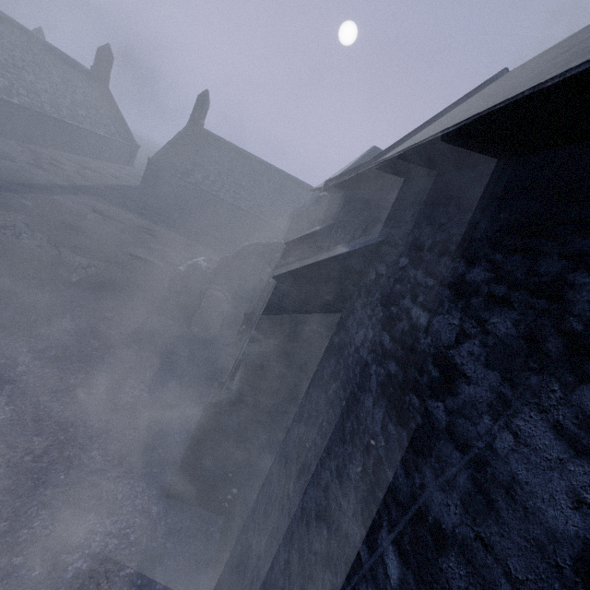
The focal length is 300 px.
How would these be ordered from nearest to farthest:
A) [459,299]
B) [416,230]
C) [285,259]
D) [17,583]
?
[459,299], [416,230], [17,583], [285,259]

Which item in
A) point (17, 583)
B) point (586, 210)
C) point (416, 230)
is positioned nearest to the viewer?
point (586, 210)

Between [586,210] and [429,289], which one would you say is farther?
[429,289]

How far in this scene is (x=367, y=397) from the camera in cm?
276

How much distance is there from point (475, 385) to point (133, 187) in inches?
1415

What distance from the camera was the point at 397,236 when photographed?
3746mm

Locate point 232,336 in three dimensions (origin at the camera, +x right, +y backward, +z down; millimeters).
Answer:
(-2596, -12305, 1711)

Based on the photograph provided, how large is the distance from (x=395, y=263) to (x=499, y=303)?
1.72 m

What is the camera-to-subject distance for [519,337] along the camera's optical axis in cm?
159

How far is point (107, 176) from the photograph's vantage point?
29.6 meters

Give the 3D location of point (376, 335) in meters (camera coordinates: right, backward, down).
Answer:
(0.86, -3.13, 0.43)

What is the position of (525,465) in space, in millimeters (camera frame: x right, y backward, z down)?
(1017, -1305, 752)

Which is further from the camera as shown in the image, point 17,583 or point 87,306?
point 87,306

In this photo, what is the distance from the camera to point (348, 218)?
6941 mm

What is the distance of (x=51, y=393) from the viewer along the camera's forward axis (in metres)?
6.38

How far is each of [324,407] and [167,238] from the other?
1981cm

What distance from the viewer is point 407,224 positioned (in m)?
3.62

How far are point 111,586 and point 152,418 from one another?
3146 millimetres

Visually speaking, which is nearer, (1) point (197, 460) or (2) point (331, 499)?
(2) point (331, 499)

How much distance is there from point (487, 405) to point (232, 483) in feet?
17.5

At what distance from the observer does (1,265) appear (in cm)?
944

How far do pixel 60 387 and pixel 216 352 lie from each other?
4717 mm

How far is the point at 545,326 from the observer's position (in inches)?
58.6
